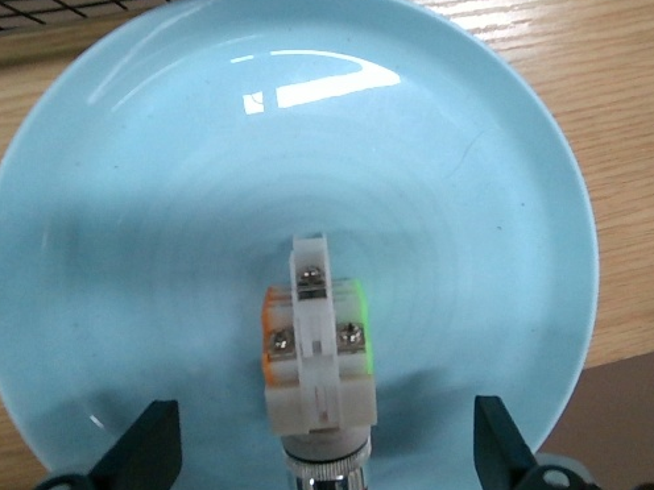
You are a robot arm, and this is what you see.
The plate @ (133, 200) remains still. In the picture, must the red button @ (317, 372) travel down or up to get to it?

up

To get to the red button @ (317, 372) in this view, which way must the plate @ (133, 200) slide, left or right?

right

